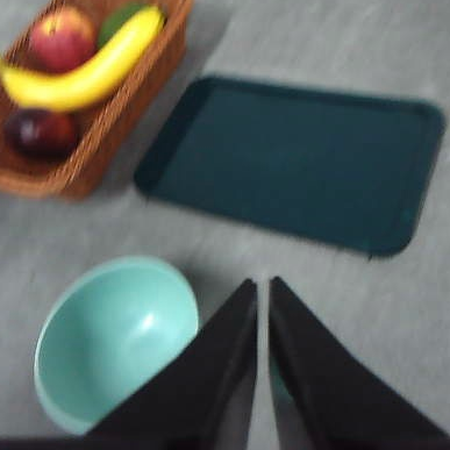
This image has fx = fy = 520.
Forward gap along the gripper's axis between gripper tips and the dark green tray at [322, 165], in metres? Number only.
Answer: 0.333
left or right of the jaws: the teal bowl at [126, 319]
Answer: left
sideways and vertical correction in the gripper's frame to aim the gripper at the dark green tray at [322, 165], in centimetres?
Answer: 5.6 right, then 9.4 down
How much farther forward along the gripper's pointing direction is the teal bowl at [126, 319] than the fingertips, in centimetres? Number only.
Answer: 24.0
